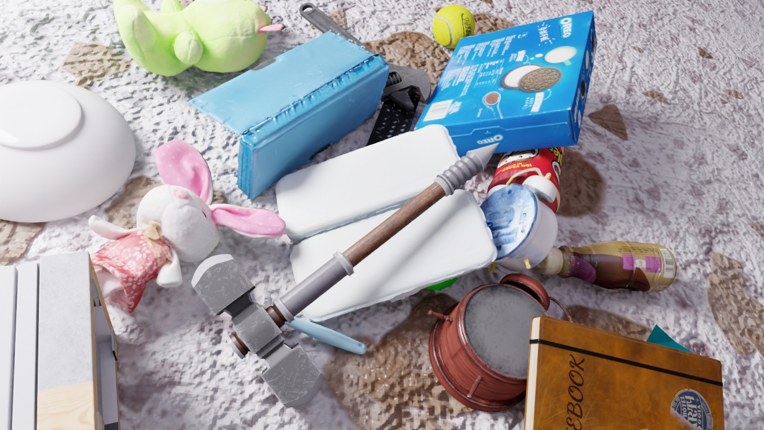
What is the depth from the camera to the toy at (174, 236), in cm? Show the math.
Edge pixels: (107, 303), (278, 216)
Physical size across the view ≈ 18.2 cm
Size in pixels = √((278 - 107)² + (303 - 216)²) = 192 px
Focal length ≈ 550 px
Distance from the camera = focal length × physical size / size in pixels = 550 × 18.2 / 192 = 52.1 cm
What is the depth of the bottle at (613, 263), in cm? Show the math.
Edge pixels: (533, 267), (674, 278)
Physical size across the view ≈ 16.9 cm
Size in pixels = √((674 - 533)² + (278 - 267)²) = 141 px
Distance from the camera = focal length × physical size / size in pixels = 550 × 16.9 / 141 = 65.9 cm
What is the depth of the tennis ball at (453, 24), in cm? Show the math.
Edge pixels: (452, 4), (452, 49)
Physical size across the view ≈ 7.1 cm
Size in pixels = 49 - 4 = 45 px
Distance from the camera = focal length × physical size / size in pixels = 550 × 7.1 / 45 = 86.8 cm
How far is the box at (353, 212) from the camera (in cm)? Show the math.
Edge pixels: (291, 265), (478, 202)
Physical size across the view ≈ 20.9 cm
Size in pixels = √((478 - 291)² + (265 - 202)²) = 197 px
Distance from the camera = focal length × physical size / size in pixels = 550 × 20.9 / 197 = 58.4 cm
